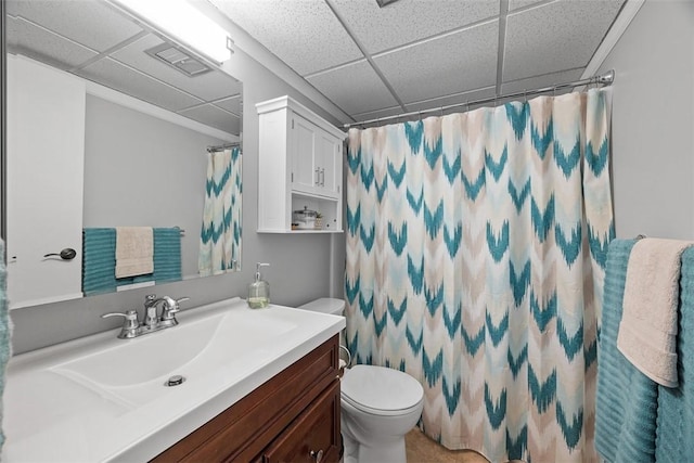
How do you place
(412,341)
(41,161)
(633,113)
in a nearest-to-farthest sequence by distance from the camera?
(41,161)
(633,113)
(412,341)

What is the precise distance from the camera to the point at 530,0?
3.93 ft

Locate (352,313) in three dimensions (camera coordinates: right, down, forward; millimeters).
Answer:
(43, 600, 2094)

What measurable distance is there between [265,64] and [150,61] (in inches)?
25.4

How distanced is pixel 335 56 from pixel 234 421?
169 cm

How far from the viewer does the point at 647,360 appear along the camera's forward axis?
0.80m

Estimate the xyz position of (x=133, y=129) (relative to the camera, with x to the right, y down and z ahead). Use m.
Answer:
(-0.73, -0.35, 0.99)

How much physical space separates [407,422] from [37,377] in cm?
140

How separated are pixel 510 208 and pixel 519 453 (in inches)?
54.7

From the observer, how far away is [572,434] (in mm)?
1478

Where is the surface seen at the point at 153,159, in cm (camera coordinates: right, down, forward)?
(-70, -26, 104)

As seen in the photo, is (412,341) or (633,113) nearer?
(633,113)

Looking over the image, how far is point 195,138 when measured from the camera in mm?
1189

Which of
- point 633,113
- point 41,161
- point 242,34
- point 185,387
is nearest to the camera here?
point 185,387

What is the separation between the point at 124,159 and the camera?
3.12ft

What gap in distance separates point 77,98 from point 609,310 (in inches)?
76.6

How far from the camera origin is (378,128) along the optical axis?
1.99m

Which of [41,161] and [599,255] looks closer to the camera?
[41,161]

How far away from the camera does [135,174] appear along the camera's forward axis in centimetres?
98

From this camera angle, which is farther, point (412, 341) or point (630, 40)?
point (412, 341)

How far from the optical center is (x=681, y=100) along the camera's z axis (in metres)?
0.90

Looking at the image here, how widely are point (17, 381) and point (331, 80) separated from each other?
1.88 metres

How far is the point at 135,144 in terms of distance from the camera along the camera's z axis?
0.98 meters
